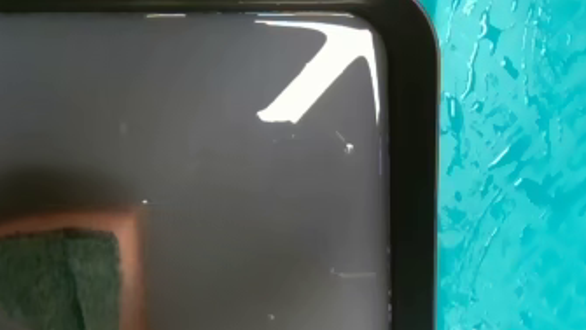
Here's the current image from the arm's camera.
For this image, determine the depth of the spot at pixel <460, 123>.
22.2cm.

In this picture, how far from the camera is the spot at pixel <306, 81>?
21.2cm.

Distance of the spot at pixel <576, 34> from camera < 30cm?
Yep.

